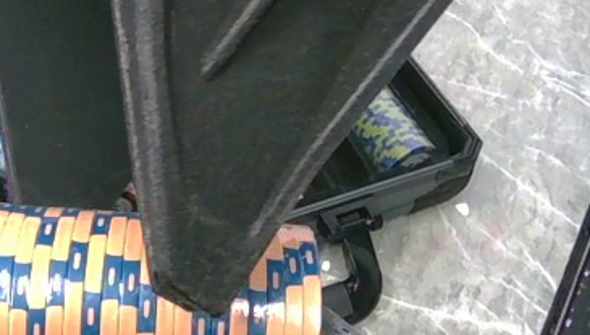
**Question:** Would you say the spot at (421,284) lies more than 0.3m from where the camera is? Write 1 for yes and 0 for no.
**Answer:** 1

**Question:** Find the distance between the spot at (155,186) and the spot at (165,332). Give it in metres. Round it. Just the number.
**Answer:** 0.03

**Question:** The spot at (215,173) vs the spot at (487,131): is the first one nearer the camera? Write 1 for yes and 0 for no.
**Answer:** 1

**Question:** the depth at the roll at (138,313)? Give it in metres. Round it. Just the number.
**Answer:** 0.12

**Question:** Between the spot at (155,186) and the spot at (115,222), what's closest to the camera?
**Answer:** spot at (155,186)

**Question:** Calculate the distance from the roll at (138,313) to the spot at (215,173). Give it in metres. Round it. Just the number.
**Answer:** 0.03

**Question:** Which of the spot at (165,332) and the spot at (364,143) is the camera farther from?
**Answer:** spot at (364,143)

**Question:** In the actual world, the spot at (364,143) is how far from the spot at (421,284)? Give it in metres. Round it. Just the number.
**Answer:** 0.10

